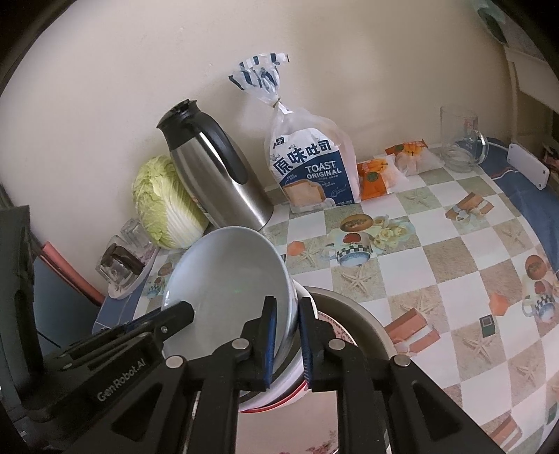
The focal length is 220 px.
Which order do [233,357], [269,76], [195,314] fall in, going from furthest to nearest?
[269,76] → [195,314] → [233,357]

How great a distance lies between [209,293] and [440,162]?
0.438 m

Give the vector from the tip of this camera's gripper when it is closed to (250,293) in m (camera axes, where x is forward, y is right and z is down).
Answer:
(0.023, -0.025, -0.003)

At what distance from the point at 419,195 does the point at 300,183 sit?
0.681 ft

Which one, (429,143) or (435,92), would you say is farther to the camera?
(429,143)

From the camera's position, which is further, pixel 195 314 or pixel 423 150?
pixel 423 150

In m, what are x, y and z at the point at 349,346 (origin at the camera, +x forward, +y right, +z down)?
(0.075, 0.026, 0.040)

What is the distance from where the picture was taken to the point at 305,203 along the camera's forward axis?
371 millimetres

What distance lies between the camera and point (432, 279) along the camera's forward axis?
0.710ft

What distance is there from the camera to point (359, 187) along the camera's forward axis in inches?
13.50

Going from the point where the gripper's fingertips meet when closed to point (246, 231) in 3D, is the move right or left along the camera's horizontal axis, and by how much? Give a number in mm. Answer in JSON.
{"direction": "left", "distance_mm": 26}

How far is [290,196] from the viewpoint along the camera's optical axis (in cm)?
36.6

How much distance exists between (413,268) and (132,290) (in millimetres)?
636

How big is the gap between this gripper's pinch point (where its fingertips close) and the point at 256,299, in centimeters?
2.7

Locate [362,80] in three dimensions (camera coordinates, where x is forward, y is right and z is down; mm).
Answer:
(313, 159, -331)

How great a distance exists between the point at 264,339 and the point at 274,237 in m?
0.305

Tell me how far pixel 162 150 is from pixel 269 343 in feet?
1.807

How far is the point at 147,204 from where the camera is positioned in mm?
357

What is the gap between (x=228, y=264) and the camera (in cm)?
16.4

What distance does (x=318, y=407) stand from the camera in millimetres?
154

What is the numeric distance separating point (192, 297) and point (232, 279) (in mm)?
40

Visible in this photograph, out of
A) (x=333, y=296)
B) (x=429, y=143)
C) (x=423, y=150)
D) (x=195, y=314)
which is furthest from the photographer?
(x=429, y=143)

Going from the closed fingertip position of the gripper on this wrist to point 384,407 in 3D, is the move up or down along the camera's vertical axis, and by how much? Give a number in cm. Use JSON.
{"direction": "down", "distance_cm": 2.1}

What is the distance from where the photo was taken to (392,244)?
0.902ft

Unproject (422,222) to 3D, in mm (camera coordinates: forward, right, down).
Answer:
(274, 210, -36)

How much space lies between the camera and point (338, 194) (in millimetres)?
346
